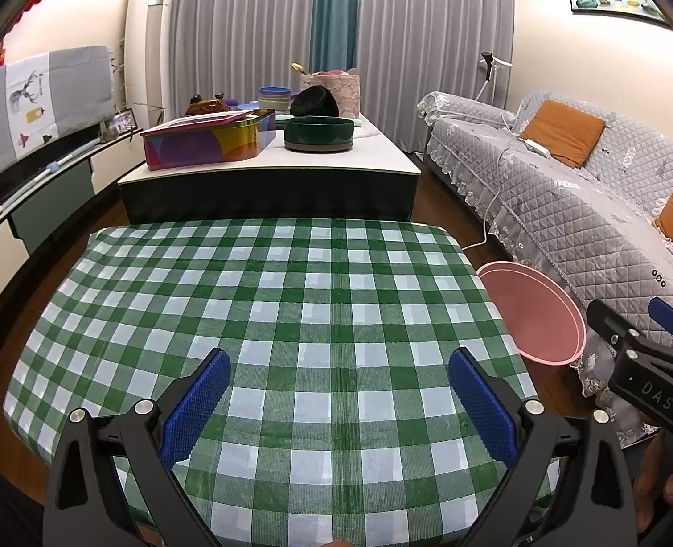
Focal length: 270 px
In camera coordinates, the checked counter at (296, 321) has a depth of 12 inches.
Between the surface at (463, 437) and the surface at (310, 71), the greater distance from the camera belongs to the surface at (310, 71).
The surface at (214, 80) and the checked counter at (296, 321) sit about 91 inches from each other.
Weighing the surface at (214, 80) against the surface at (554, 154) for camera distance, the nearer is the surface at (554, 154).
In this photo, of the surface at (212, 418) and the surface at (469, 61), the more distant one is the surface at (469, 61).
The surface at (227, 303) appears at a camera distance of 12 inches.
